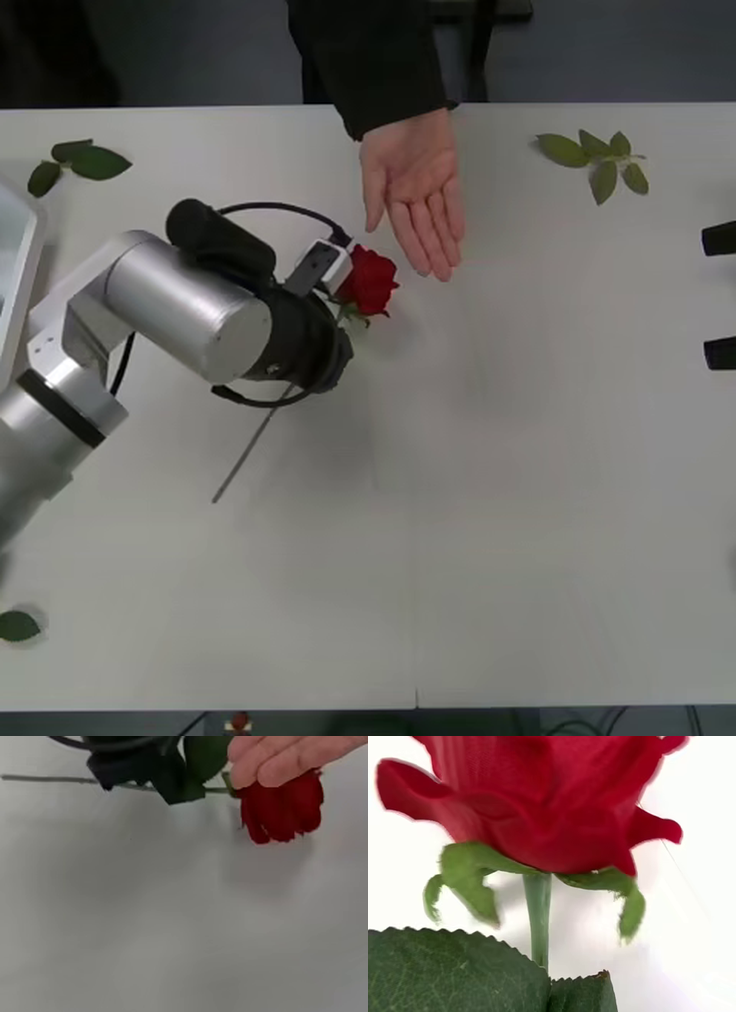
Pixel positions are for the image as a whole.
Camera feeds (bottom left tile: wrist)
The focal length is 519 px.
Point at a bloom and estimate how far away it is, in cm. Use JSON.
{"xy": [282, 807], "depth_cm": 42.5}
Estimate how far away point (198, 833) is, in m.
0.483
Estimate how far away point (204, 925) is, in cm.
43.1
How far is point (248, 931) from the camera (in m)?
0.421
